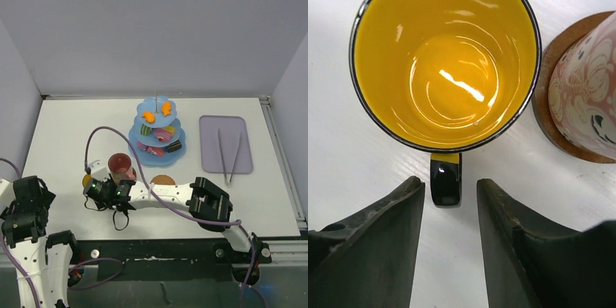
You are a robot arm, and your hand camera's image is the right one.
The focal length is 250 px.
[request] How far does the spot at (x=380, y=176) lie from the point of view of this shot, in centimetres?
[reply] 20.7 centimetres
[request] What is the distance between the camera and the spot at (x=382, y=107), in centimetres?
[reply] 12.6 centimetres
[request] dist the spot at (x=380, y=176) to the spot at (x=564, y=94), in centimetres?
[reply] 15.0 centimetres
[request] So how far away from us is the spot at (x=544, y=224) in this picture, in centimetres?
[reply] 8.0 centimetres
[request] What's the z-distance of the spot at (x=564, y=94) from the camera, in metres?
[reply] 0.150 metres
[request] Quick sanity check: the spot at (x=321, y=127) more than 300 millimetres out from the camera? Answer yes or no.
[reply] no
